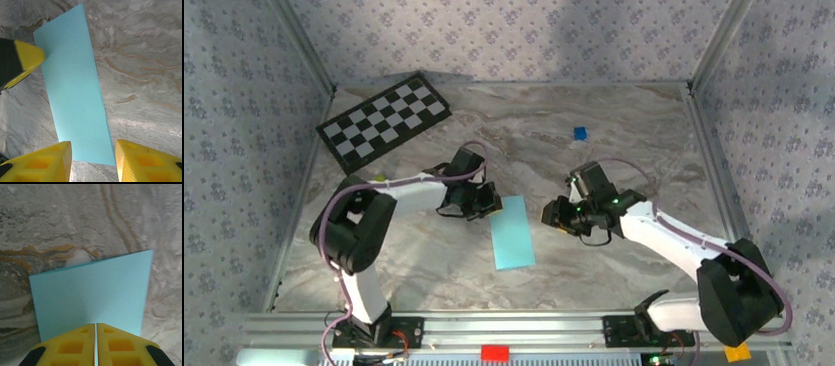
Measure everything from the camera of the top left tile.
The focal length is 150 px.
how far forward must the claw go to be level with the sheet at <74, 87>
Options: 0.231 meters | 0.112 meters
0.112 meters

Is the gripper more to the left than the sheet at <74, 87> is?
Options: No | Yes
No

